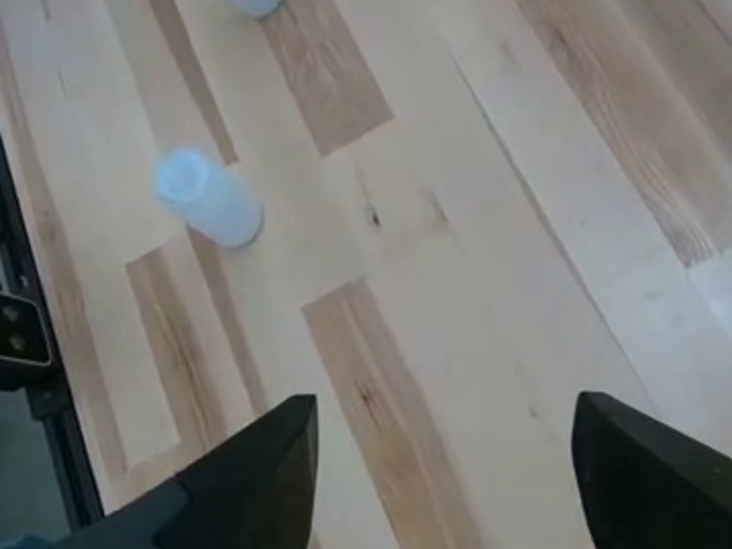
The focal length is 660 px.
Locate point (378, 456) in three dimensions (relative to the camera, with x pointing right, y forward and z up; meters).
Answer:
(0.006, 0.316, -0.088)

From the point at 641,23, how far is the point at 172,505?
0.356 metres

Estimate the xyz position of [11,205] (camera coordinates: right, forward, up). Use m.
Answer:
(-0.227, 0.430, 0.044)

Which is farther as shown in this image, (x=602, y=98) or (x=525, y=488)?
(x=602, y=98)

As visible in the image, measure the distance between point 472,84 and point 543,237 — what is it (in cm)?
9.6

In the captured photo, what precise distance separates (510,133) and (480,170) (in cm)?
2.5

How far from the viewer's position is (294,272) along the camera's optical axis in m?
0.358

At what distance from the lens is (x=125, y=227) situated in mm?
398

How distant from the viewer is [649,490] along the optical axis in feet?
0.253

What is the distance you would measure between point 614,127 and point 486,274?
0.098 meters

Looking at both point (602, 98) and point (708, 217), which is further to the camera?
point (602, 98)

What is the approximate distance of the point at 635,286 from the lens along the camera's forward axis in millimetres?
306

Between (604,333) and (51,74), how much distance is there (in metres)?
0.389

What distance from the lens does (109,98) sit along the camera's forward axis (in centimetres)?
43.2

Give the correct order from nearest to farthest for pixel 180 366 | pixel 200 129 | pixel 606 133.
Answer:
pixel 606 133
pixel 180 366
pixel 200 129

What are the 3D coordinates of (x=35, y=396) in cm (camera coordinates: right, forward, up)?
(-18.8, 37.5, -7.0)

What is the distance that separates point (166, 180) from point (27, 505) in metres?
1.165

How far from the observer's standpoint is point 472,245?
334 millimetres

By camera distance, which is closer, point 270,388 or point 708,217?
point 708,217

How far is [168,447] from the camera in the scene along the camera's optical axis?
13.72 inches

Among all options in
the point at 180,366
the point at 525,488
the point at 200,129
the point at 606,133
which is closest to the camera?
the point at 525,488

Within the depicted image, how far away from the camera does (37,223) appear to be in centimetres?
41.8

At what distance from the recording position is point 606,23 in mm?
349
